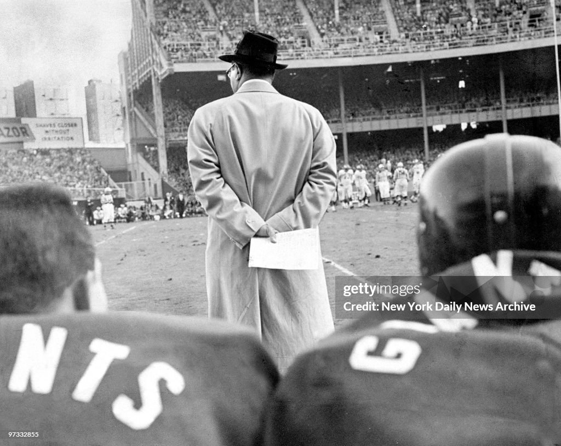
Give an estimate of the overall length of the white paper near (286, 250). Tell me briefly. The actual length of the white paper near (286, 250) is close to 0.27 metres.
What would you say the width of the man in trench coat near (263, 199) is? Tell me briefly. The real-world width of the man in trench coat near (263, 199) is close to 0.52 metres.
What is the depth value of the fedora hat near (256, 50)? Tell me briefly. The distance from the camera to the fedora hat near (256, 50) is 3.79 metres.
